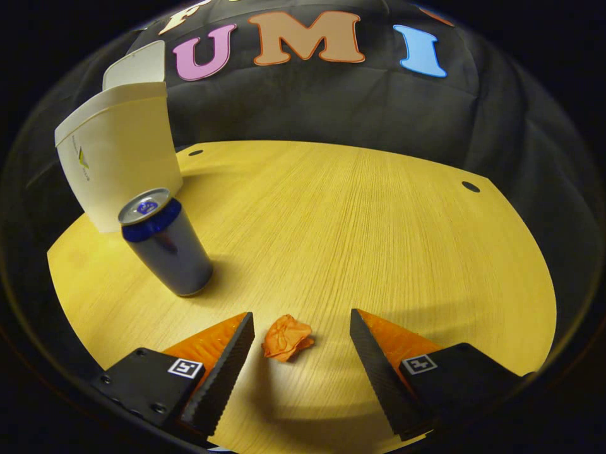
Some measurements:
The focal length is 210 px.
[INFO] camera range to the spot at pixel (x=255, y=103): 616 mm.
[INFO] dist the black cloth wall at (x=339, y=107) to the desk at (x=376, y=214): 512 mm.
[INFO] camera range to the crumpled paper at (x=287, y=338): 139 mm.
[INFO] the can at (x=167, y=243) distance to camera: 138 mm.
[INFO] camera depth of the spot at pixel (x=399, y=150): 633 mm.
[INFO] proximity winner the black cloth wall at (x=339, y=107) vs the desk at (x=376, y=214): The desk.
